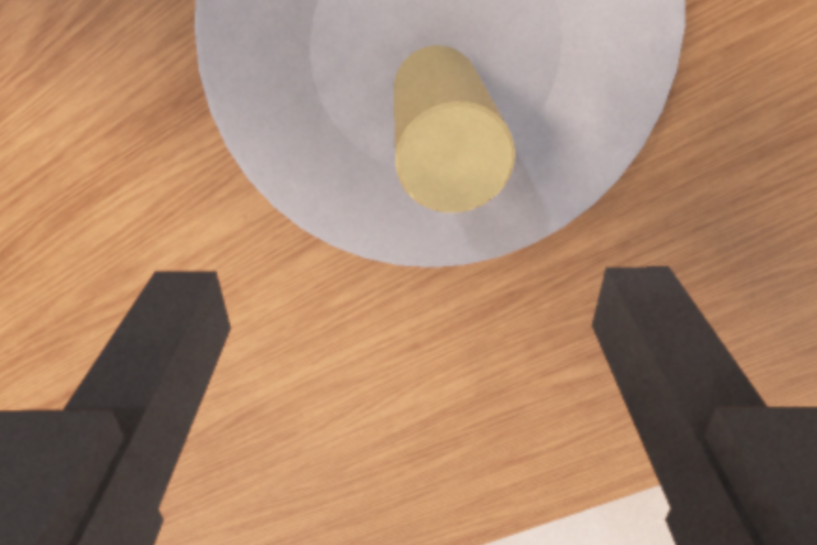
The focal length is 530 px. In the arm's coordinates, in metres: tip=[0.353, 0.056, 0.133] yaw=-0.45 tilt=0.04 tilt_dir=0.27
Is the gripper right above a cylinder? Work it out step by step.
Cylinder: at (448, 132)
Spot straight below the gripper: (401, 148)
Error right in the image: about 0.013 m
Error up in the image: about 0.004 m
Image right, in the arm's axes = (cos(yaw), sin(yaw)) = (cos(-0.45), sin(-0.45)) = (0.900, -0.435)
Image up, in the arm's axes = (-sin(yaw), cos(yaw)) = (0.435, 0.900)
Move = error right * image right + error up * image up = 0.013 * (0.900, -0.435) + 0.004 * (0.435, 0.900) = (0.013, -0.002) m
Goal = tip + move = (0.353, 0.056) + (0.013, -0.002) = (0.366, 0.054) m
Length of the move = sqrt(0.013^2 + (-0.002)^2) = 0.013 m
Lined up (within 0.02 m)? 0.013 < 0.02, so yes
